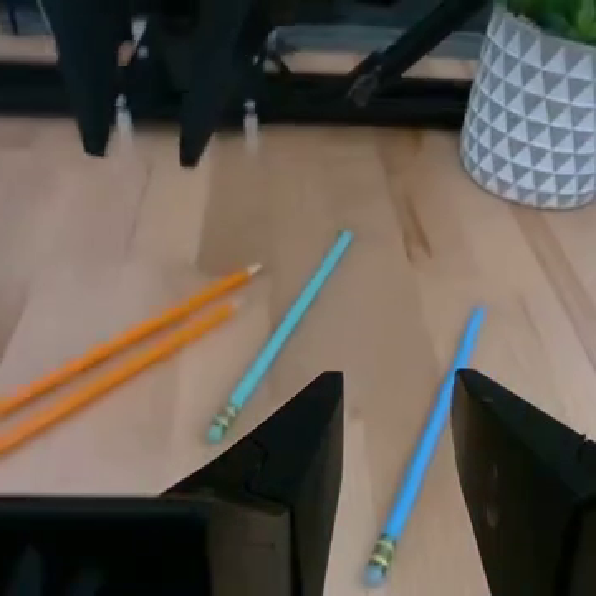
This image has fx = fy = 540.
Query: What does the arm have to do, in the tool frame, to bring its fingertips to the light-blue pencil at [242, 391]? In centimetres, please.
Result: 6.7 cm to the left; 8.0 cm down; 14.5 cm forward.
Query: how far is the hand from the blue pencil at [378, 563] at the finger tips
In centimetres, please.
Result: About 14.1 cm.
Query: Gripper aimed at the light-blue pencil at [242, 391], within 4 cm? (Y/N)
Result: N.
